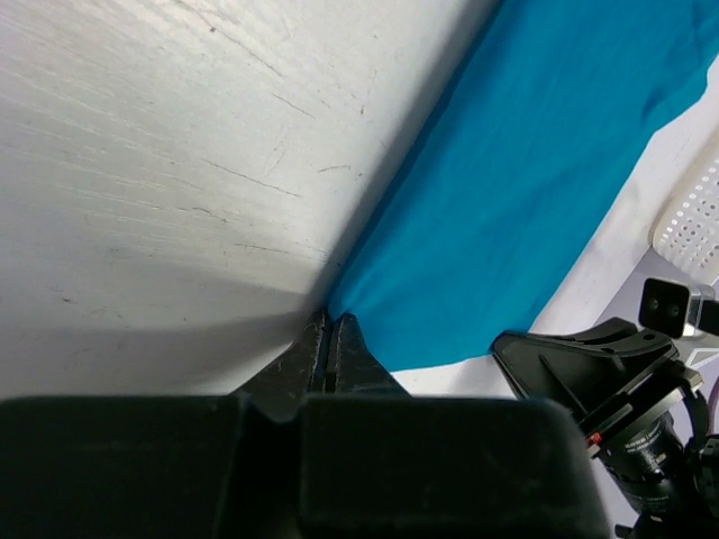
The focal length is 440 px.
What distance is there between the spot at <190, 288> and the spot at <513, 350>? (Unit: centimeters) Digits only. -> 24.4
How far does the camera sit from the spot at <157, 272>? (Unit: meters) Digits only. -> 0.097
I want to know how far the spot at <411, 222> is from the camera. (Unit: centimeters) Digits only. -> 14.2
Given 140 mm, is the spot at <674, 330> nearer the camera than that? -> no
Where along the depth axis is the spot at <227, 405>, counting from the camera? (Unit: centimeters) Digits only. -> 3.9
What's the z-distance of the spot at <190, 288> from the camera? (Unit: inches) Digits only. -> 4.2
